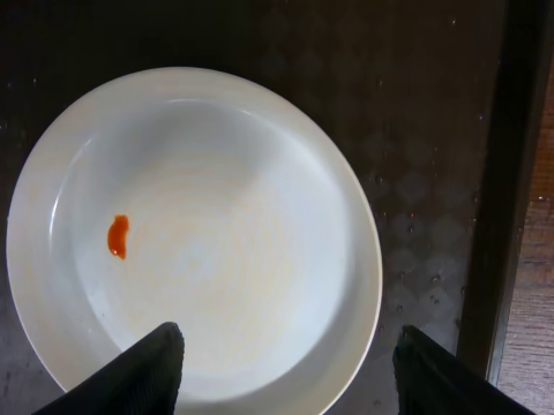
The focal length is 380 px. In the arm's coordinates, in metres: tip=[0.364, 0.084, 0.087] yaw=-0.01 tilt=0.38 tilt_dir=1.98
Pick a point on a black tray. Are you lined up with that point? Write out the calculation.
Black tray: pixel (413, 75)
Spot straight below the gripper: (316, 261)
Offset right in the image ≈ 0.043 m
Offset up in the image ≈ 0.088 m
Image right, in the arm's axes = (cos(yaw), sin(yaw)) = (cos(-0.01), sin(-0.01)) = (1.000, -0.010)
Image up, in the arm's axes = (-sin(yaw), cos(yaw)) = (0.010, 1.000)
Move = offset right * image right + offset up * image up = 0.043 * (1.000, -0.010) + 0.088 * (0.010, 1.000) = (0.044, 0.088) m
New position = tip + move = (0.364, 0.084) + (0.044, 0.088) = (0.408, 0.172) m
Length of the move = sqrt(0.044^2 + 0.088^2) = 0.098 m
Lined up (within 0.02 m)? 0.098 >= 0.02, so no
